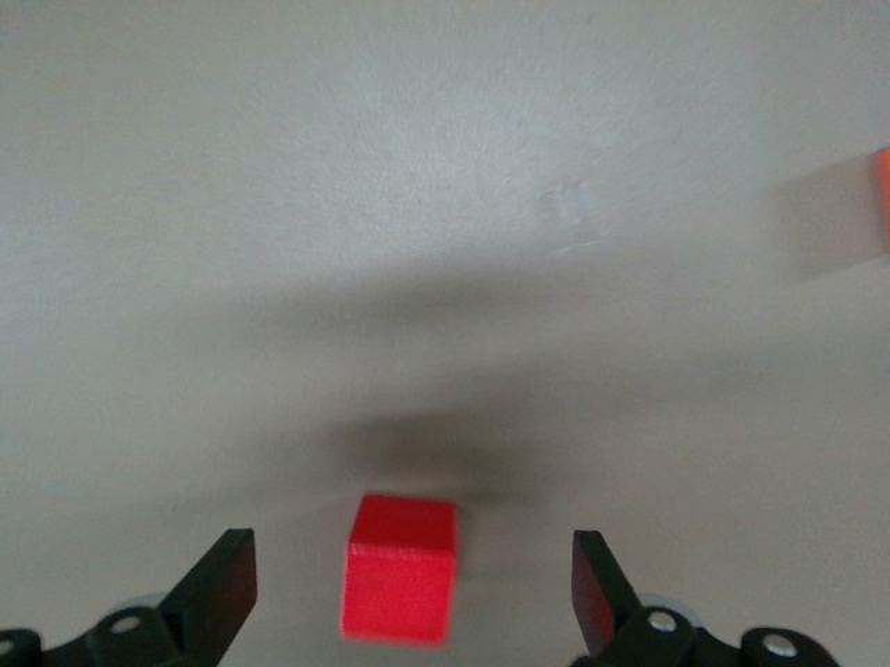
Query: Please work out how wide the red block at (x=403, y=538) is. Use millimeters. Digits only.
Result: 50
